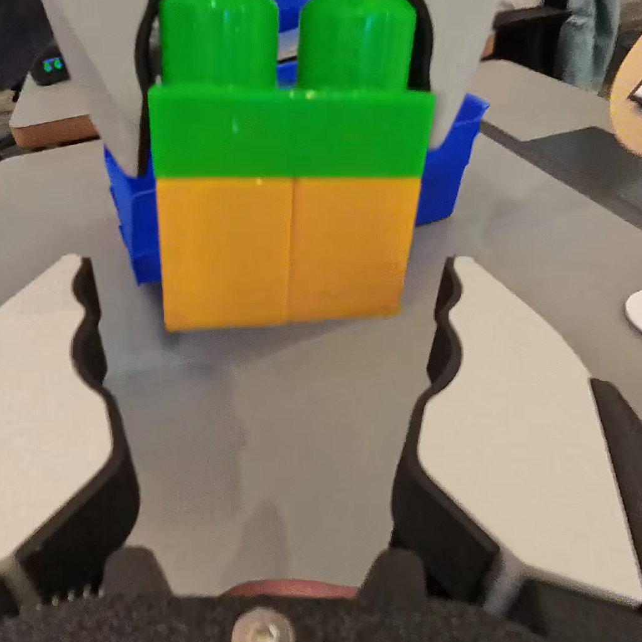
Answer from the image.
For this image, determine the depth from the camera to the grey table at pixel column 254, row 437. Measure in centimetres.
approx. 30.2 cm
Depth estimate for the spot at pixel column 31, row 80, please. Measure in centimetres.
approx. 80.7 cm
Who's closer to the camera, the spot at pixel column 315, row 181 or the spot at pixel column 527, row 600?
the spot at pixel column 527, row 600
